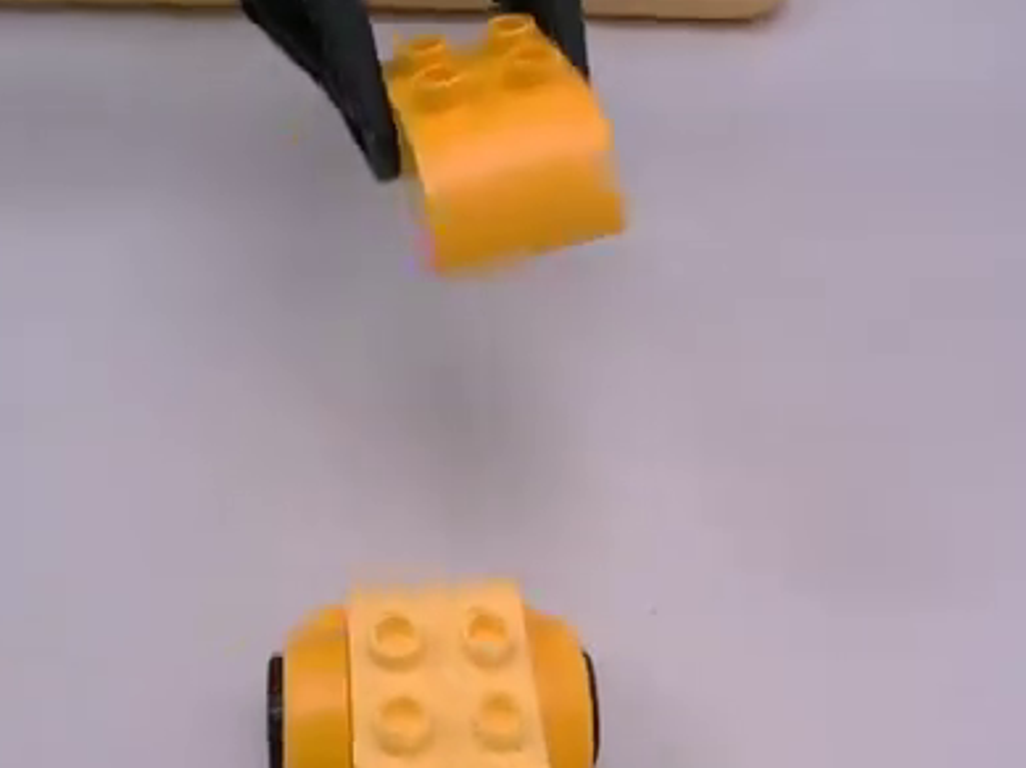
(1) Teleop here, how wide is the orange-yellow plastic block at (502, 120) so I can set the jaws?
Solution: 3.2 centimetres
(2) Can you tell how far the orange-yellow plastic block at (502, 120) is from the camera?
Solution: 16.9 centimetres
